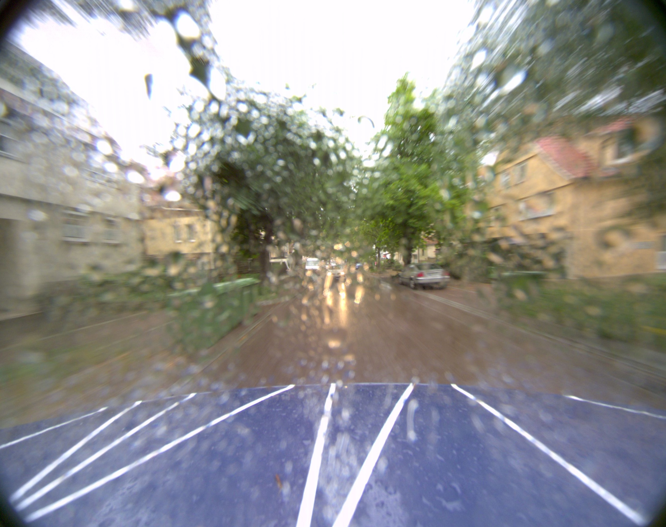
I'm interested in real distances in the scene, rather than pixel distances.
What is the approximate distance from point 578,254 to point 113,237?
938 inches

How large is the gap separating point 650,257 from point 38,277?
889 inches

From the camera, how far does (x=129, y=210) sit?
12000mm

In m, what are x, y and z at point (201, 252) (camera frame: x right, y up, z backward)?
(-10.08, 1.02, -17.79)

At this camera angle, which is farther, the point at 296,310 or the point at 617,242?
the point at 617,242

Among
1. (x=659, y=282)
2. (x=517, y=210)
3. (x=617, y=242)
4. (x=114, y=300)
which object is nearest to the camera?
(x=659, y=282)

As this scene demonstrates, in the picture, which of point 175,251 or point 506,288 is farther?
point 175,251

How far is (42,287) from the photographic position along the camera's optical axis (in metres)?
3.08

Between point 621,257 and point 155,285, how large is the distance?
908 inches

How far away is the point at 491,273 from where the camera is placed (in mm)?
13023

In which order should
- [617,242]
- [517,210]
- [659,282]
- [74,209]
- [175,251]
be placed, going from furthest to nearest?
1. [175,251]
2. [517,210]
3. [617,242]
4. [74,209]
5. [659,282]

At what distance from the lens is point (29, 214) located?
2964 millimetres

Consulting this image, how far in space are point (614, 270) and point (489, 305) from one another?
10.6 metres

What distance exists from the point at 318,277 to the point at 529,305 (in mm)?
23519

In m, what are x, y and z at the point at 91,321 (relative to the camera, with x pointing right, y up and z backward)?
(-7.74, -1.75, -7.45)

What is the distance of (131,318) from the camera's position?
25.2ft

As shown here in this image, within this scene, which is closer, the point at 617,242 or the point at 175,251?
the point at 617,242

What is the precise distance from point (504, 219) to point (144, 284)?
22214 millimetres

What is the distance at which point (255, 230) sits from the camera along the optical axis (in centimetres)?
1190

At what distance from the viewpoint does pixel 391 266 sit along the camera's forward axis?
133 ft

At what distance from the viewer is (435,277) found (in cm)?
1193

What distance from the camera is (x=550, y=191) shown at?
13.6 m

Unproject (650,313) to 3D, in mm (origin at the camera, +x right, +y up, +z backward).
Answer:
(4782, -721, -3538)
